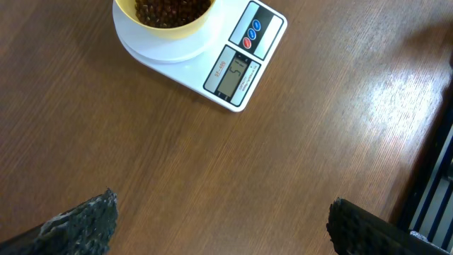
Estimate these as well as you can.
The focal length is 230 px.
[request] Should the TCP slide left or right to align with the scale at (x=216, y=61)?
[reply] Left
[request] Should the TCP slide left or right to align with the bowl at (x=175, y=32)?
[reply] Left
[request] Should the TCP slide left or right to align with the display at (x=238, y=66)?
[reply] Right
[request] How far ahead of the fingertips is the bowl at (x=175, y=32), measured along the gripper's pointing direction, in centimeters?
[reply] 20.3cm
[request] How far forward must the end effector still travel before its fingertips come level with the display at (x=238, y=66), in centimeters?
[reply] 24.2cm
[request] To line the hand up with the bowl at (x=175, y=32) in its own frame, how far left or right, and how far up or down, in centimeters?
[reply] Left by 5.7cm and up by 5.5cm
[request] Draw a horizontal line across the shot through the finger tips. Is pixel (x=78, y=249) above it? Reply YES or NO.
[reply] NO
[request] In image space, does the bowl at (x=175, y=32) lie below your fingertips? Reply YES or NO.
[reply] NO
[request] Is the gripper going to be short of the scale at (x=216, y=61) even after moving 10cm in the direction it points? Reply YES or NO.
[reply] YES
